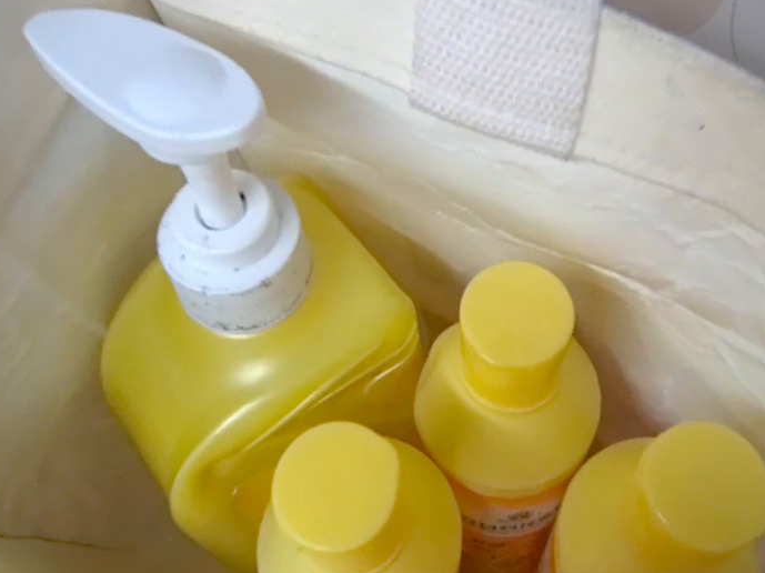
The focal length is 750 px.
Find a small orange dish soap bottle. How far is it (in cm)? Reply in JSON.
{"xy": [505, 402], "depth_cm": 18.9}
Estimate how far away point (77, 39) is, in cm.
14.9
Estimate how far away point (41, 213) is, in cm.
17.5
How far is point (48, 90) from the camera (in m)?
0.16
